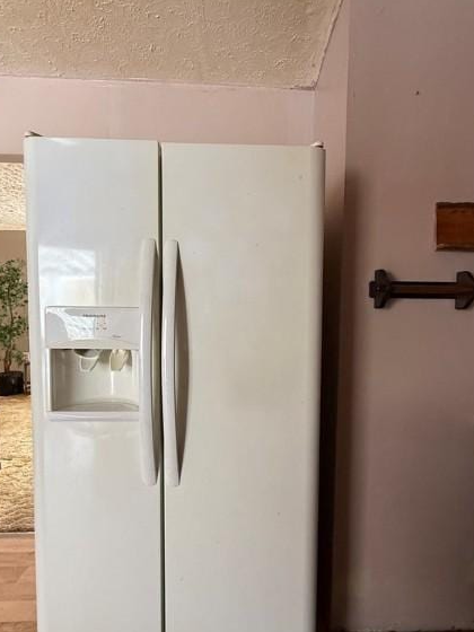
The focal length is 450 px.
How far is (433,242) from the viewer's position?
1.60 metres

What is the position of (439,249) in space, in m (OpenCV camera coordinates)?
(0.73, -0.23, 1.59)

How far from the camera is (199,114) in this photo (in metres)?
2.27

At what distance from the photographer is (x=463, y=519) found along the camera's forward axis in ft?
5.40

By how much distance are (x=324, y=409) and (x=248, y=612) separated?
0.79 m

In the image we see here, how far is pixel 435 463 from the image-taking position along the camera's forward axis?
5.36 ft

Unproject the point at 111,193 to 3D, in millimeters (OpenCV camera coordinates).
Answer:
(-347, -338, 1282)

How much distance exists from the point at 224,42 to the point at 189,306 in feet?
4.21

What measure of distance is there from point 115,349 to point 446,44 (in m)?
1.54

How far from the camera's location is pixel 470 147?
1.60 m

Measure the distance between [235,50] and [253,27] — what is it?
0.17 metres

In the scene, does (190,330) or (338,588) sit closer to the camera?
(190,330)

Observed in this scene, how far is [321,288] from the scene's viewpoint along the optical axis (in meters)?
1.33

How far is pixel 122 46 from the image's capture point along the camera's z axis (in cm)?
199

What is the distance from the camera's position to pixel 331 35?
1.84m

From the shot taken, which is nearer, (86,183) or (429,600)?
(86,183)

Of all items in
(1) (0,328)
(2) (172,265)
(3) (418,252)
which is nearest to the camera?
(2) (172,265)

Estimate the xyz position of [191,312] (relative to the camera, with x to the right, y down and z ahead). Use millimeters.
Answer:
(-130, -10, 1311)

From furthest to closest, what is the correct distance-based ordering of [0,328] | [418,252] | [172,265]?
[0,328] > [418,252] > [172,265]

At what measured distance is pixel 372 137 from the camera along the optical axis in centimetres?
160

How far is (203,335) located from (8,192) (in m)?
3.68

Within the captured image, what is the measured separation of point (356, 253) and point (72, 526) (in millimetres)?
1275
